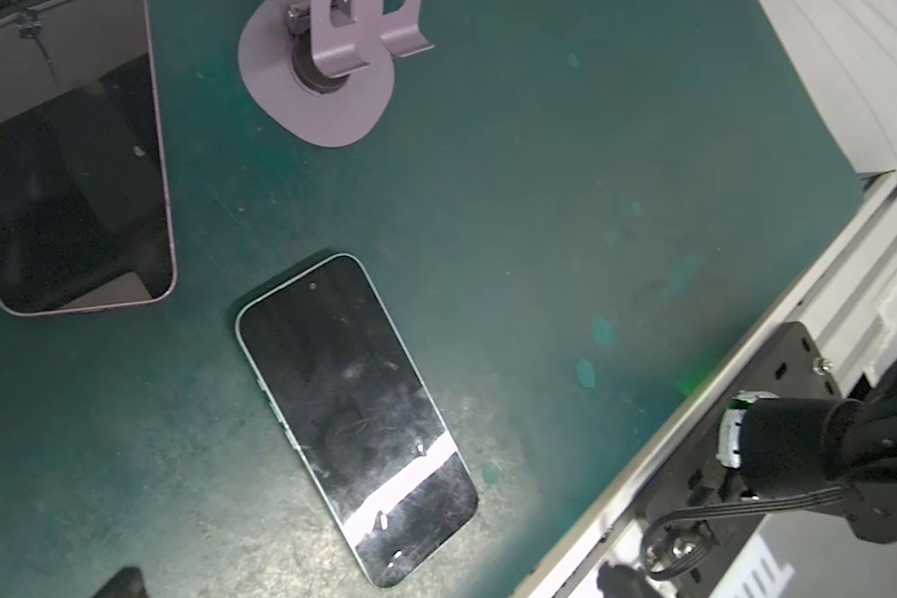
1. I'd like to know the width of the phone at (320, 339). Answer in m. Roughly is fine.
0.07 m
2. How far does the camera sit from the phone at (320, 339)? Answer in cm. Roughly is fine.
27 cm
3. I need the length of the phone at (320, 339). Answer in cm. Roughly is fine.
15 cm
